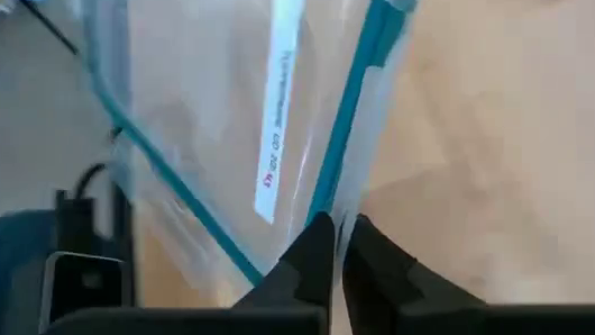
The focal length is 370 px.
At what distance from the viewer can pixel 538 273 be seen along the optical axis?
133 mm

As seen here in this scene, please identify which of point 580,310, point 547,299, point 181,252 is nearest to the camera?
point 580,310

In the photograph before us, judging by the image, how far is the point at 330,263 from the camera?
0.241 ft

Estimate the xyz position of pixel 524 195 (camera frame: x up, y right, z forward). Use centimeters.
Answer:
(-1.1, 9.2, 14.4)

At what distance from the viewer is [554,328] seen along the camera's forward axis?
34mm

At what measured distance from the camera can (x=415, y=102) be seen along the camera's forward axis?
0.176m

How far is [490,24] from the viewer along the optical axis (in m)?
0.175

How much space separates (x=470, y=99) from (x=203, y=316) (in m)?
0.166

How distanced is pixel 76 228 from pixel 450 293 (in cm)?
19.6

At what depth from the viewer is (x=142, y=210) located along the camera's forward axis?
0.724 feet

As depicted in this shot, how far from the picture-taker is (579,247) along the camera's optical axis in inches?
5.13

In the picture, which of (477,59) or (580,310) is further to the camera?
(477,59)

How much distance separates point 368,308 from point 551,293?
9.8cm

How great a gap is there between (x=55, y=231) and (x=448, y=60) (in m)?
0.216

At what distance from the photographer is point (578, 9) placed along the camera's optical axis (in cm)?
16.0

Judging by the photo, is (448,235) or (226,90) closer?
(448,235)

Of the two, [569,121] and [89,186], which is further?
[89,186]

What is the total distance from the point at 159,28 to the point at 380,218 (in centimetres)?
22.6

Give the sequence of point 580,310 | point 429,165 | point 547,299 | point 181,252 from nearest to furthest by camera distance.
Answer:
point 580,310
point 547,299
point 429,165
point 181,252

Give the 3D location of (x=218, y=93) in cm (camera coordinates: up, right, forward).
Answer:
(4.7, -5.0, 23.1)

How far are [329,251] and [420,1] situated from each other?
17.1 cm

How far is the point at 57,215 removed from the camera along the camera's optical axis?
0.192m

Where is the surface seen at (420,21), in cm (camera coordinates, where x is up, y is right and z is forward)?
(7.8, 6.6, 19.2)
